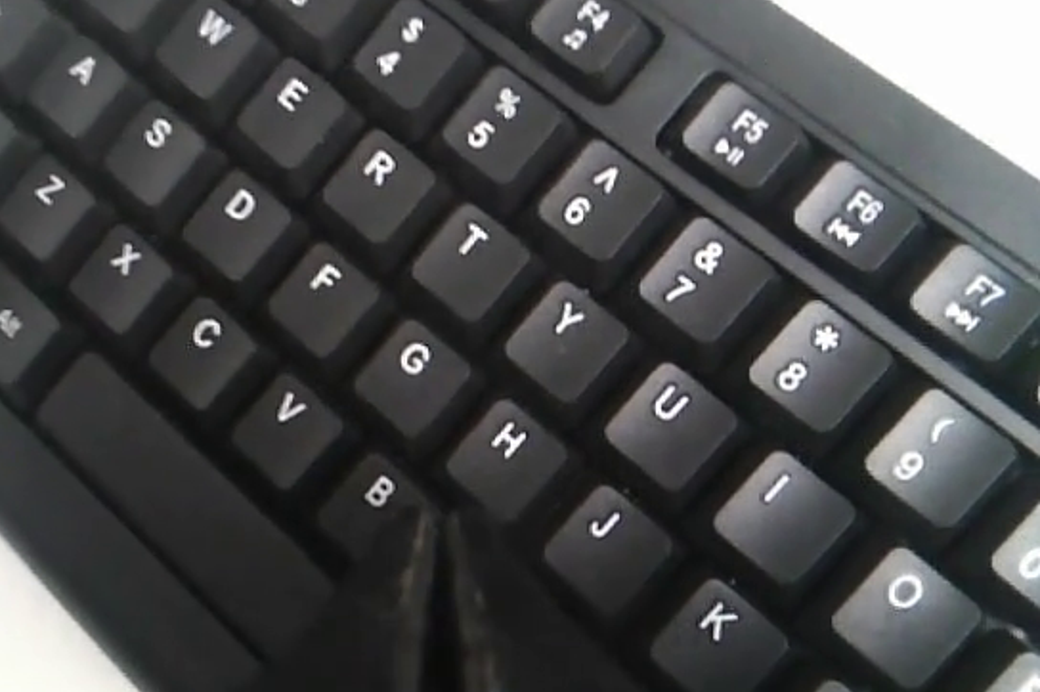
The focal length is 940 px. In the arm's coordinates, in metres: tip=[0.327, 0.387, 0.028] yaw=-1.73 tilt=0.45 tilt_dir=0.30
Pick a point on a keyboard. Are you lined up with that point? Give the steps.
Keyboard: pixel (239, 249)
Where the gripper would land: (462, 598)
Gap right in the image ≈ -0.037 m
Gap up in the image ≈ 0.052 m
Image right, in the arm's axes = (cos(yaw), sin(yaw)) = (cos(-1.73), sin(-1.73)) = (-0.159, -0.987)
Image up, in the arm's axes = (-sin(yaw), cos(yaw)) = (0.987, -0.159)
Move = gap right × image right + gap up × image up = -0.037 × (-0.159, -0.987) + 0.052 × (0.987, -0.159) = (0.057, 0.028) m
Goal = tip + move = (0.327, 0.387) + (0.057, 0.028) = (0.384, 0.415) m
Length of the move = √(0.057² + 0.028²) = 0.064 m
Lined up (within 0.02 m)? 0.064 ≥ 0.02, so no
